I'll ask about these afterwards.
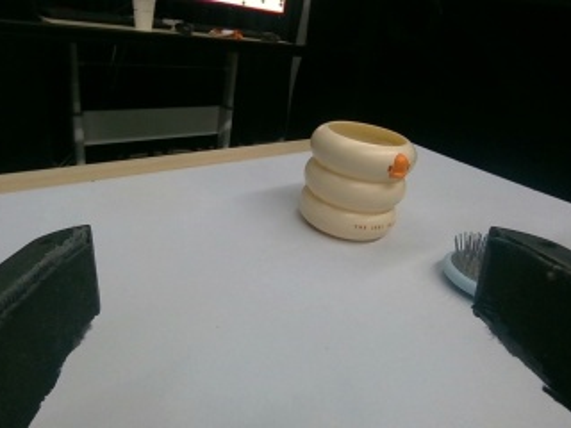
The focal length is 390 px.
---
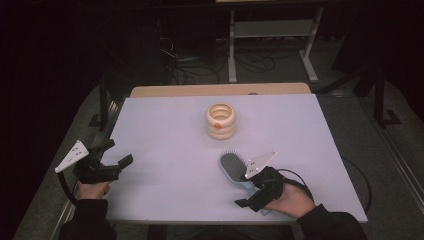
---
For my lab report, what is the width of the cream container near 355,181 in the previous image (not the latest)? 9.8cm
